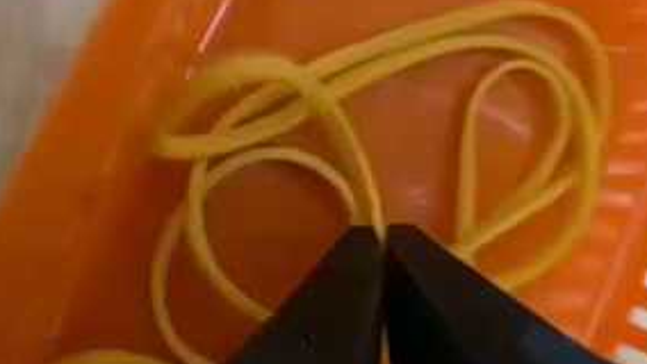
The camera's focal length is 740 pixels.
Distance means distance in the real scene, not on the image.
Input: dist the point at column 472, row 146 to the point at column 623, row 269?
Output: Approx. 41mm.
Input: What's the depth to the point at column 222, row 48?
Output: Approx. 108mm.
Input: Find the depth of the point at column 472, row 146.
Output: Approx. 124mm.
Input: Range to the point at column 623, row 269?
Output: Approx. 139mm.
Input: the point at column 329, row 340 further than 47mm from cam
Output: Yes.
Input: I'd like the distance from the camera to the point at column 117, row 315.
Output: Approx. 107mm.
